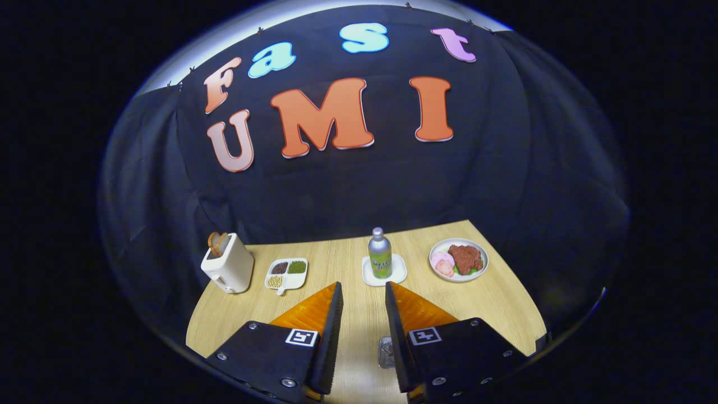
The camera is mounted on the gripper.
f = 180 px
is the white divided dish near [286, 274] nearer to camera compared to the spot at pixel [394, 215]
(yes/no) yes
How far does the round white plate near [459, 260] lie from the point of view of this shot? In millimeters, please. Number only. 494
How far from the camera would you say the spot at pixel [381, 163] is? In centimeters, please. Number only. 66.4
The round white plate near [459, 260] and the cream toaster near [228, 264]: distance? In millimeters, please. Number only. 732
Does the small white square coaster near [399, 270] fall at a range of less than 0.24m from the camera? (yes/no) no
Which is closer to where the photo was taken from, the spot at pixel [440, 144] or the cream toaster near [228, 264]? cream toaster near [228, 264]
